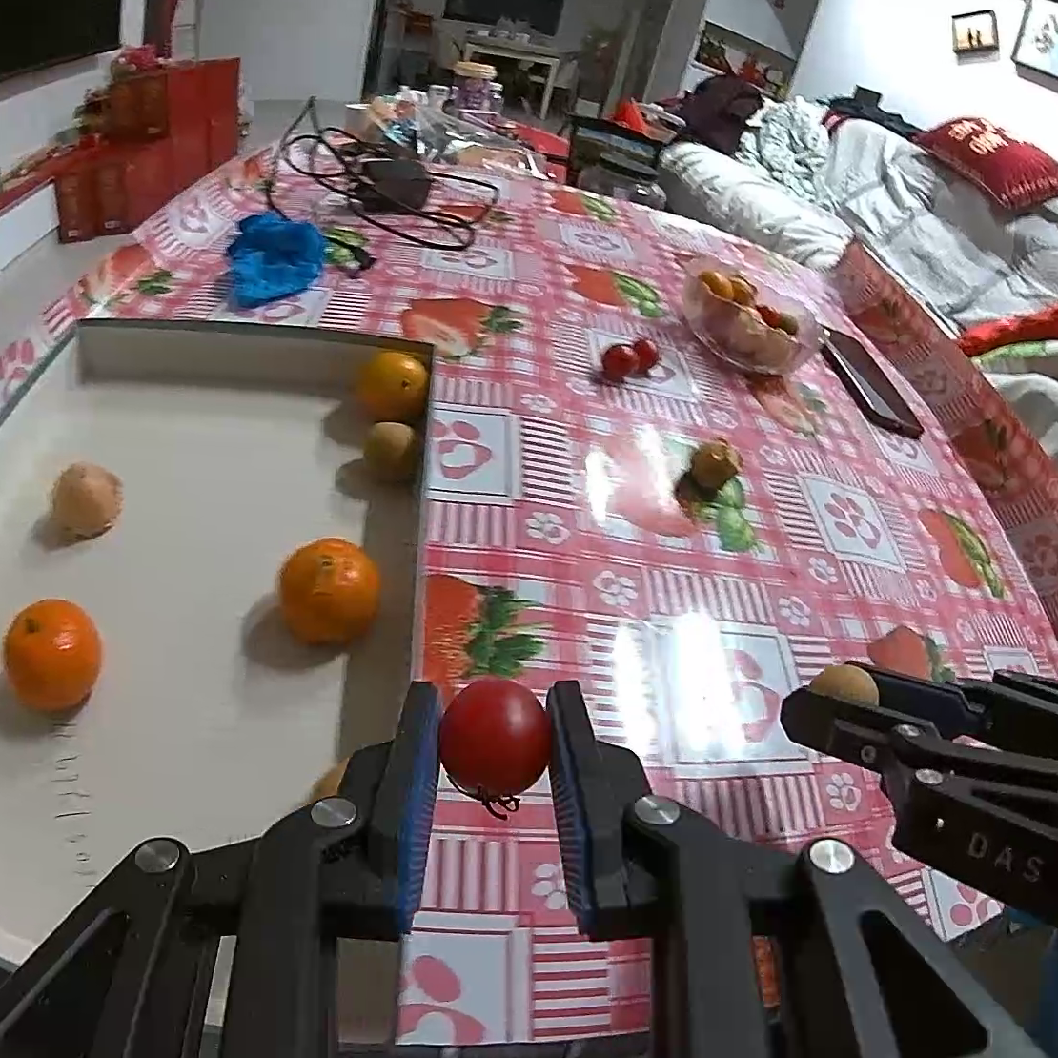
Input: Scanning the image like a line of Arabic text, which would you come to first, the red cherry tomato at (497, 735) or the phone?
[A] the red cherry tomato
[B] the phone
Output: [B]
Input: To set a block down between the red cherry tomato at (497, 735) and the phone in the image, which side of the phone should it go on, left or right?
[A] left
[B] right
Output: [A]
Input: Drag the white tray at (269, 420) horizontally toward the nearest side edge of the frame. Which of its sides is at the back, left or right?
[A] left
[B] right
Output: [B]
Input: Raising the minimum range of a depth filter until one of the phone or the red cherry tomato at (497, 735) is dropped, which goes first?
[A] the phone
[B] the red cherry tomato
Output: [B]
